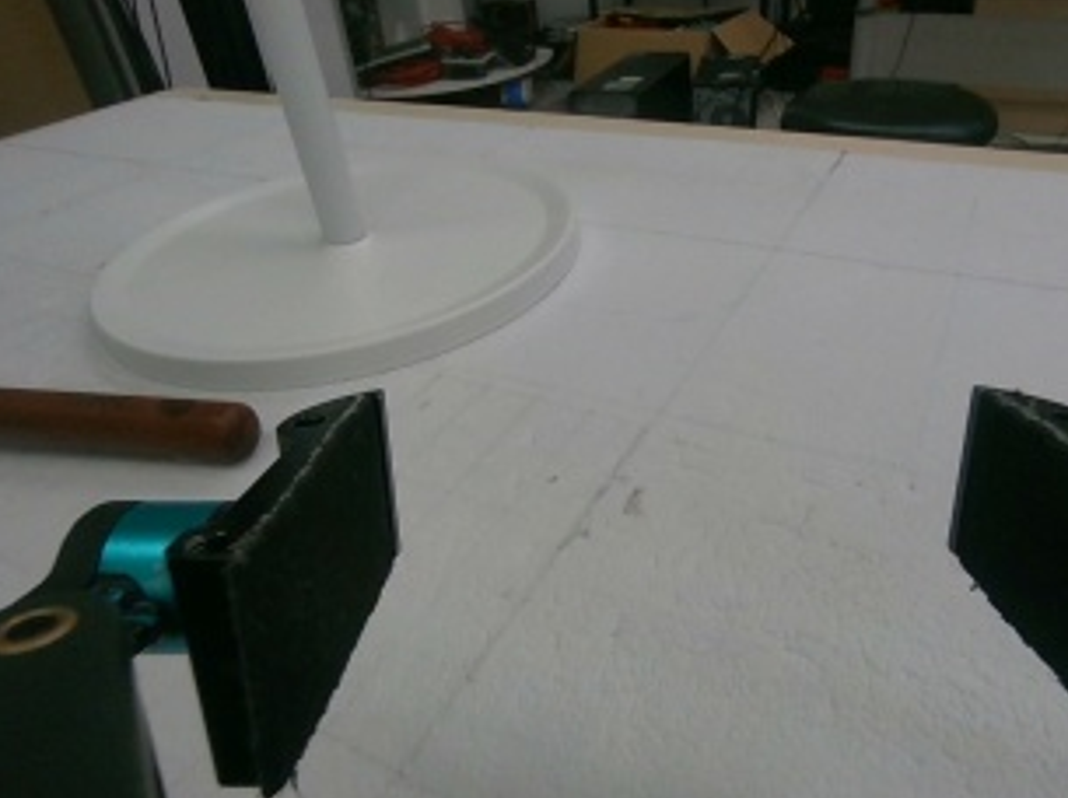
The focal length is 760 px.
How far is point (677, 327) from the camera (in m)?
0.282
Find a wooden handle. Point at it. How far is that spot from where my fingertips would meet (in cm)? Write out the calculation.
Where the fingertips would meet: at (654, 449), depth: about 11.2 cm
Wooden handle: at (71, 418), depth: about 23.2 cm
Forward = object depth - fingertip depth = 23.2 - 11.2 = 12.0 cm
Right of the fingertips: about -16.9 cm
Down from the fingertips: about -0.2 cm
Total distance = sqrt(forward^2 + right^2 + down^2) = sqrt(12.0^2 + (-16.9)^2 + (-0.2)^2) = 20.7 cm
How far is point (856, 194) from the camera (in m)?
0.371
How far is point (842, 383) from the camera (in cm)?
24.7
